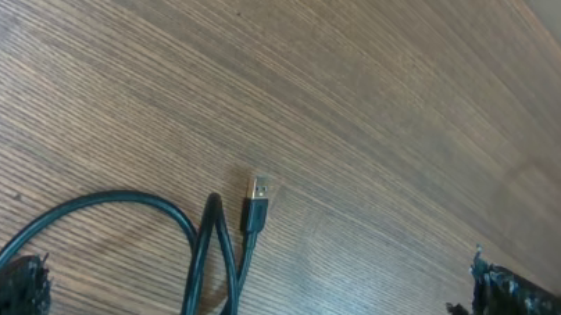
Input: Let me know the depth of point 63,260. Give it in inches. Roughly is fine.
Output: about 8 inches
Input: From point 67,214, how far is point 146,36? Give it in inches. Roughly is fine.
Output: about 4 inches
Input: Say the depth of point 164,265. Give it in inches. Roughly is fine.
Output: about 9 inches
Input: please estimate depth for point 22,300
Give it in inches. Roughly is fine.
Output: about 3 inches
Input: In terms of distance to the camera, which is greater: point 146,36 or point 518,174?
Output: point 518,174
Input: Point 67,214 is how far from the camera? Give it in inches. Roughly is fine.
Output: about 8 inches
